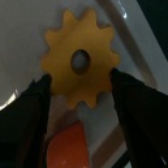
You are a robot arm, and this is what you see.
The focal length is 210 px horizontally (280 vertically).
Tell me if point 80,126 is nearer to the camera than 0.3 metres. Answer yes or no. Yes.
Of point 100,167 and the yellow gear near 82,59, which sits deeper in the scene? Point 100,167.
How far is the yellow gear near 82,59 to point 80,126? 0.037 metres.
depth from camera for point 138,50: 0.147 metres.
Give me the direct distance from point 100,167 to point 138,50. 0.079 metres.
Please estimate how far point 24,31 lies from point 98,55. 0.052 metres.
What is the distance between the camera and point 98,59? 0.134 metres.
